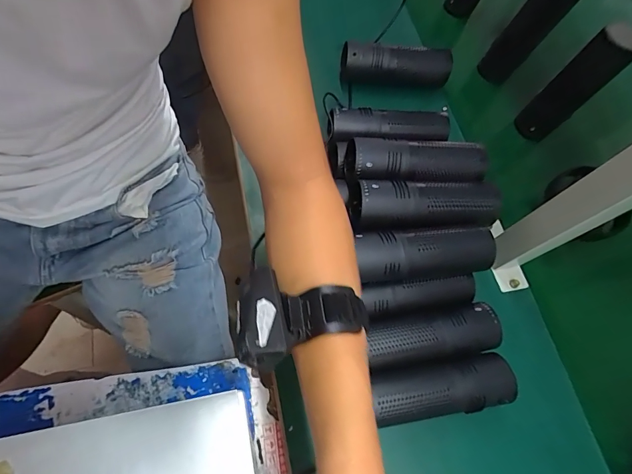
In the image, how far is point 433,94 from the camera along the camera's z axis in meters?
0.64

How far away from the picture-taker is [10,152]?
317 millimetres

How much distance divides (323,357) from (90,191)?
0.31 metres

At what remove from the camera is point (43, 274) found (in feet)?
1.44

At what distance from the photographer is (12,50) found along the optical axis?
217 mm

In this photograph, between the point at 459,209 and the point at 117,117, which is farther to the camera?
the point at 459,209

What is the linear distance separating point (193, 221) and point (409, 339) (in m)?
0.30

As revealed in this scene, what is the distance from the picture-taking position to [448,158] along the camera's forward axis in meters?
0.47

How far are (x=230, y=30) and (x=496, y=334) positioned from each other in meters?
0.40

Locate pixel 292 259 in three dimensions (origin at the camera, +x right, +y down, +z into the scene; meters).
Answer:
(-0.020, 0.017, 0.297)

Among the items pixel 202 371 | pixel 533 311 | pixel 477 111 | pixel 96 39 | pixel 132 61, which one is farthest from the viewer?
pixel 477 111

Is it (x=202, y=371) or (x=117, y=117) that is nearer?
(x=117, y=117)

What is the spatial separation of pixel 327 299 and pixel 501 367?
0.27m

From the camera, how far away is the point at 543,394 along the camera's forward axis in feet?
1.55

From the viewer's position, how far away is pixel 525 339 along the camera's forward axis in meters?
0.49

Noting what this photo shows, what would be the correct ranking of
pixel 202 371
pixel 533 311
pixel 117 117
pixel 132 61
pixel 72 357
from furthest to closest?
pixel 72 357 → pixel 533 311 → pixel 202 371 → pixel 117 117 → pixel 132 61

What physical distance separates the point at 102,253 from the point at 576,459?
594 mm

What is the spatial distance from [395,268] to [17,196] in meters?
0.39

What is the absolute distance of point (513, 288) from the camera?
20.73 inches

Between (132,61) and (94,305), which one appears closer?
(132,61)

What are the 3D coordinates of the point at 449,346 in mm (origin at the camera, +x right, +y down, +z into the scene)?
(142, 119, 429)

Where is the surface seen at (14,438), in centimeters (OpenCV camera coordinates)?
(-21.8, 14.6, 25.7)

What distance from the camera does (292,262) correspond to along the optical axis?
29.6cm
